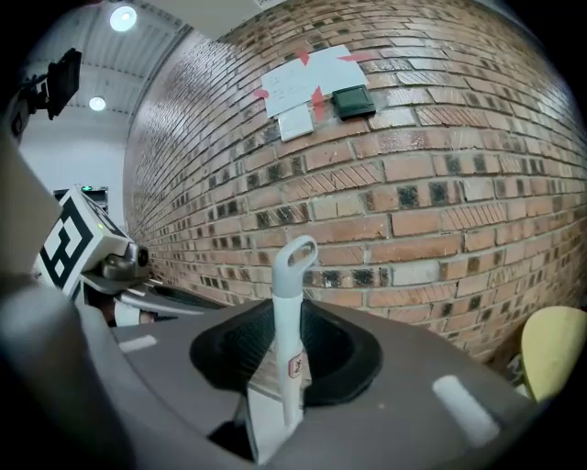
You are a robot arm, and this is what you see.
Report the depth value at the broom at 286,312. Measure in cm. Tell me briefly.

The broom at 286,312 lies at roughly 9.5 cm from the camera.

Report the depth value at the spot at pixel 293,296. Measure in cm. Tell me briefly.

The spot at pixel 293,296 lies at roughly 9.5 cm from the camera.

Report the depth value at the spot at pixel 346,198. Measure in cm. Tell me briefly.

The spot at pixel 346,198 lies at roughly 30.3 cm from the camera.

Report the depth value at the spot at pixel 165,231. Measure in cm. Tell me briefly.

The spot at pixel 165,231 lies at roughly 77.1 cm from the camera.

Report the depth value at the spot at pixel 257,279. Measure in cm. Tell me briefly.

The spot at pixel 257,279 lies at roughly 45.2 cm from the camera.

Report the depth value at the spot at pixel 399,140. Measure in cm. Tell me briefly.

The spot at pixel 399,140 lies at roughly 23.0 cm from the camera.

